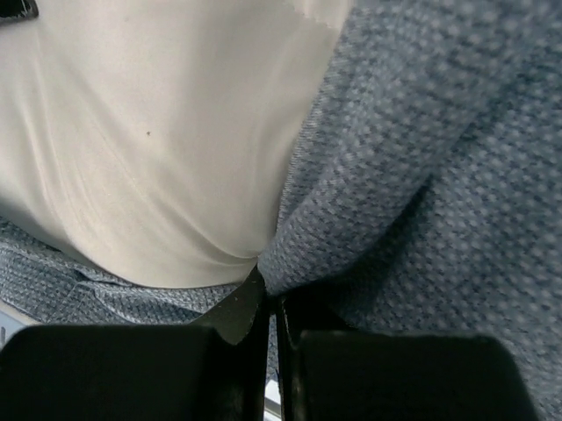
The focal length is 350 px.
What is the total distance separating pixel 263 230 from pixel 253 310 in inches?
2.13

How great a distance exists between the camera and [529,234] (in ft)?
0.263

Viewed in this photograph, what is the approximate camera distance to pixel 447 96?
77mm

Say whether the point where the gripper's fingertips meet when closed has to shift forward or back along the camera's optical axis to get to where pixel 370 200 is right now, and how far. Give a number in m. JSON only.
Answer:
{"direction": "back", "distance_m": 0.060}

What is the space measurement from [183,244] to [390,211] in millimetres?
97

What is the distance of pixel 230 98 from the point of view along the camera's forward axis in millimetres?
130

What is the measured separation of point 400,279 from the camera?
0.311ft

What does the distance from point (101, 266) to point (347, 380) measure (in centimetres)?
17.5

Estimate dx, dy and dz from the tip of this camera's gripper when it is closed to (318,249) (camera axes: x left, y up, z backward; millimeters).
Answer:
(-14, 10, 51)

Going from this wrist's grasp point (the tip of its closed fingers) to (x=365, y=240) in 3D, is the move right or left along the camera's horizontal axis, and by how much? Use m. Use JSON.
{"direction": "right", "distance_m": 0.027}

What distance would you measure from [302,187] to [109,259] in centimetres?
11.8

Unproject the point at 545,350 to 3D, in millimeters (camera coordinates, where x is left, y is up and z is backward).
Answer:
(-61, -32, -78)

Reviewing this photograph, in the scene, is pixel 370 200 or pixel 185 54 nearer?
pixel 370 200

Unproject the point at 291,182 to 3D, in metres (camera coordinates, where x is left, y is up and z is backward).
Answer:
(-0.003, 0.010, -0.111)

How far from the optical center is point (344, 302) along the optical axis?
0.107 m

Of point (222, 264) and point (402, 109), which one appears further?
point (222, 264)

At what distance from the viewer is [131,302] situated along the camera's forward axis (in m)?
0.174

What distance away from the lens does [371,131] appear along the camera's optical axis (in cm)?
8.4

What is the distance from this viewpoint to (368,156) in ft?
0.279

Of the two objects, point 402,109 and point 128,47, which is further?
point 128,47

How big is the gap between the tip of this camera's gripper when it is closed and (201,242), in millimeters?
32

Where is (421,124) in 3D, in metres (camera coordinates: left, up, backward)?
(-0.033, 0.021, -0.080)

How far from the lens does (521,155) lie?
81mm

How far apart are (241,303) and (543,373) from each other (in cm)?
7.5
